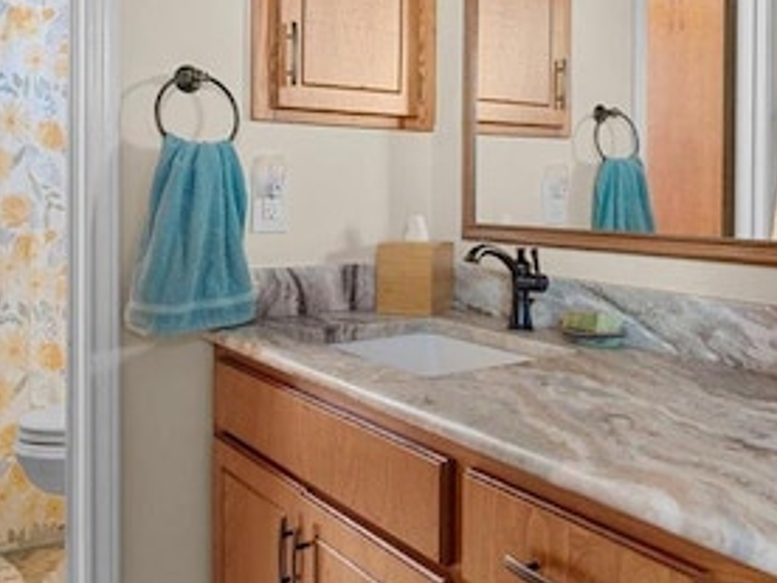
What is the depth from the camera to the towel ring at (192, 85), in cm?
181.4
